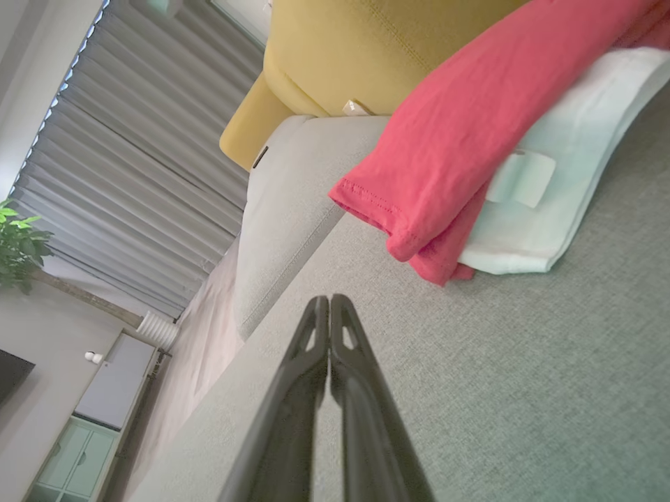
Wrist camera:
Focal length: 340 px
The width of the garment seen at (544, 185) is 4 cm.
